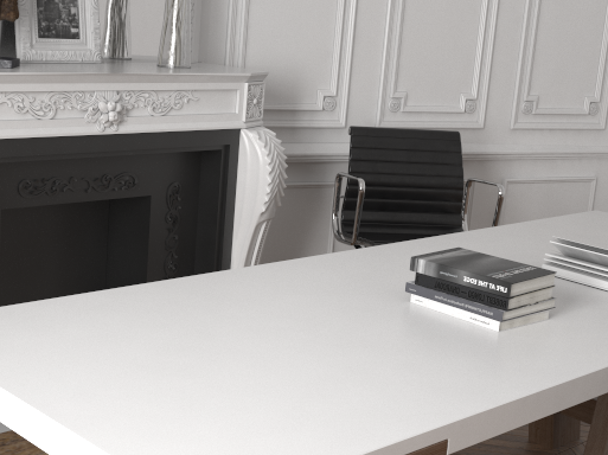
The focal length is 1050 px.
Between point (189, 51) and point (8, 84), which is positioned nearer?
point (8, 84)

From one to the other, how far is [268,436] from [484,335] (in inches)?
29.6

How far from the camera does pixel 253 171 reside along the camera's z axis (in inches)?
149

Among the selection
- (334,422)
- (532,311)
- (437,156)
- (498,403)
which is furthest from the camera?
(437,156)

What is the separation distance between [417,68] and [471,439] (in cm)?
308

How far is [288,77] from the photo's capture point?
14.3ft

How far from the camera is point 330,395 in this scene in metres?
1.80

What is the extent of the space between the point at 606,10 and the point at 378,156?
1618mm

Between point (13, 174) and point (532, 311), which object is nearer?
point (532, 311)

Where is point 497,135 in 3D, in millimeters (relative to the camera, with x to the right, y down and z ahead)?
(899, -431, 4991)

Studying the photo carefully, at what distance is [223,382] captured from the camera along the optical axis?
182 cm

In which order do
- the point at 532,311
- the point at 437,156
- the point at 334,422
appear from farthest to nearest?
the point at 437,156 > the point at 532,311 > the point at 334,422

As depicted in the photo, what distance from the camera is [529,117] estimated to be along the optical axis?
16.6 ft

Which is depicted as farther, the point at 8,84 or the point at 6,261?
the point at 6,261

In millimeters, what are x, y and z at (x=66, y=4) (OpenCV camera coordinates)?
(-817, -771, 3552)

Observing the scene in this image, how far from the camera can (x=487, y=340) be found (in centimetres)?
219

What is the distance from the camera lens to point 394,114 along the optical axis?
4668 mm

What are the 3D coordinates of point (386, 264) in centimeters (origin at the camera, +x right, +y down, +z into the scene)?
(21, 10, 276)

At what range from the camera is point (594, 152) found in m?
5.28

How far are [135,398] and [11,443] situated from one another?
5.47 ft

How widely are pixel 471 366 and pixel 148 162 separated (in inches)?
76.0

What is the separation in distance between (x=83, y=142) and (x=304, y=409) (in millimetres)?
1817

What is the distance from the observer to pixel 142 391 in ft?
5.70
